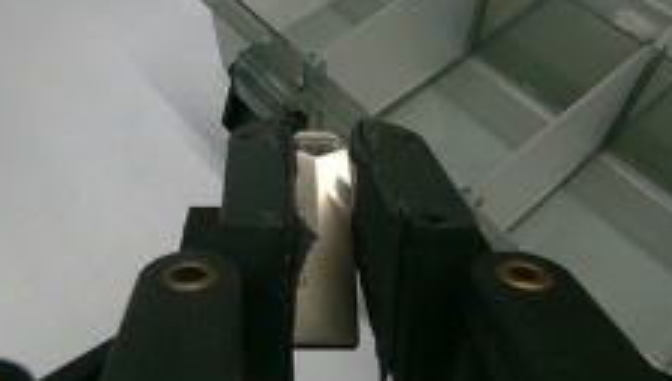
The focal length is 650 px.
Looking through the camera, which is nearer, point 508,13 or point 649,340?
point 649,340

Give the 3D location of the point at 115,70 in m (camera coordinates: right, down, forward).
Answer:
(-0.072, -0.039, 0.204)

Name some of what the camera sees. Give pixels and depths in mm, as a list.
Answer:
- black latch [241,97]: 173 mm

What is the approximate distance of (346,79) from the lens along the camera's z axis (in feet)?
0.551

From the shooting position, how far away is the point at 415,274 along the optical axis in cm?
7.4

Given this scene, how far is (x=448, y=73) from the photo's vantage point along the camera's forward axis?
0.204 metres

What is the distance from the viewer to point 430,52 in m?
0.190

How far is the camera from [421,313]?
3.00 inches

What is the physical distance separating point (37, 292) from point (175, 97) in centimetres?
7.1

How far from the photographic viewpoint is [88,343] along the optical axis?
0.157m

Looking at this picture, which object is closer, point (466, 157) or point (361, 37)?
point (361, 37)

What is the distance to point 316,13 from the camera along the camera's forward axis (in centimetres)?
21.7

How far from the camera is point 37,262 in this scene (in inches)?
6.60

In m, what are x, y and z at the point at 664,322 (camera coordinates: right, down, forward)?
(0.077, 0.031, 0.165)

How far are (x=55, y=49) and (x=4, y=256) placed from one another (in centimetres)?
7.7

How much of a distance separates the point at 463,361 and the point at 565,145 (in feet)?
0.315

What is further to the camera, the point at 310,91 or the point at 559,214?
the point at 559,214

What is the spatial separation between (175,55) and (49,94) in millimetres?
42
